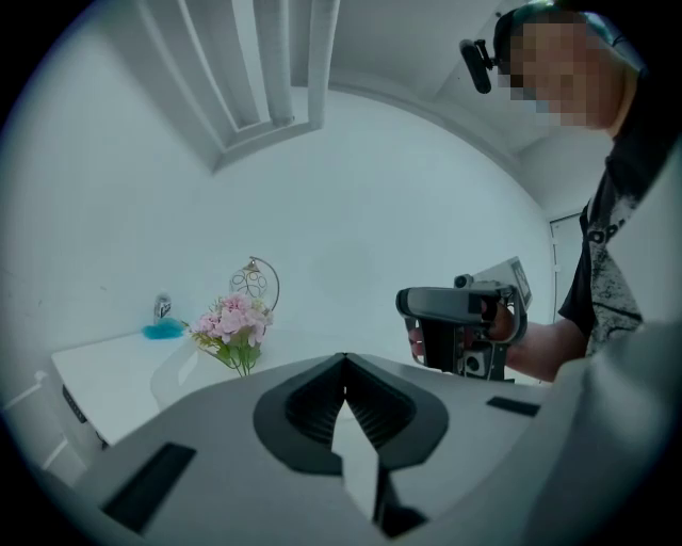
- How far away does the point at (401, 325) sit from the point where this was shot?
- Roughly 0.737 metres.
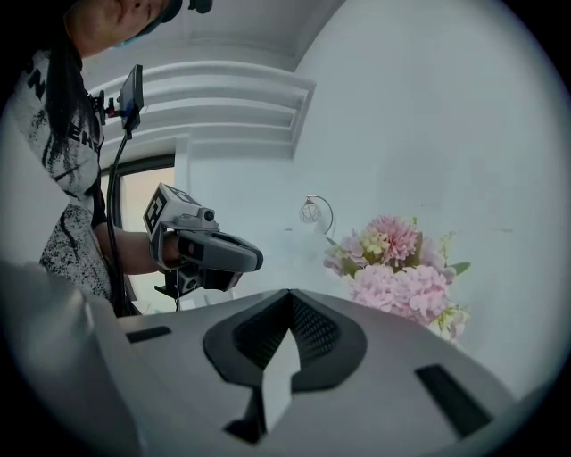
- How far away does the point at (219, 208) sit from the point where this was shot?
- Roughly 1.034 metres.
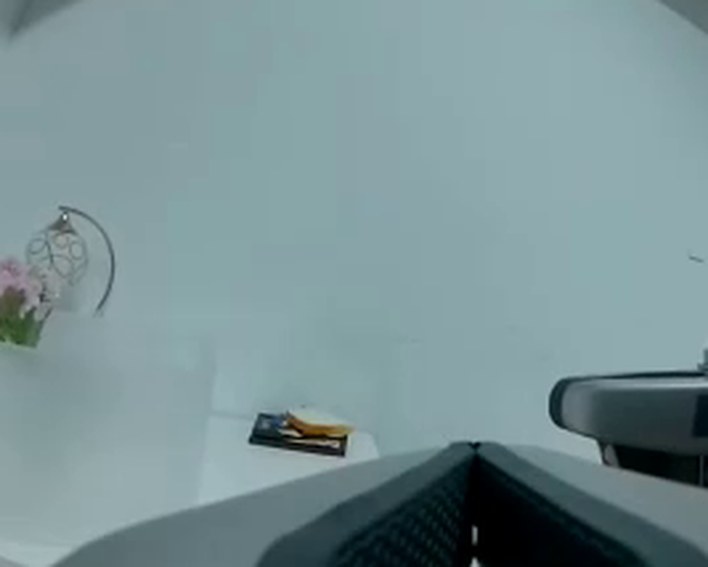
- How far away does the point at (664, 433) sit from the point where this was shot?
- Roughly 0.128 metres.
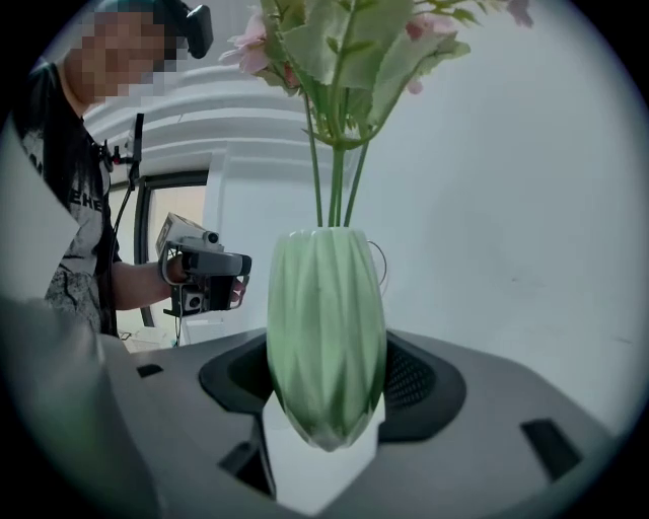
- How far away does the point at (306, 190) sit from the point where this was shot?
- Roughly 1.074 metres.
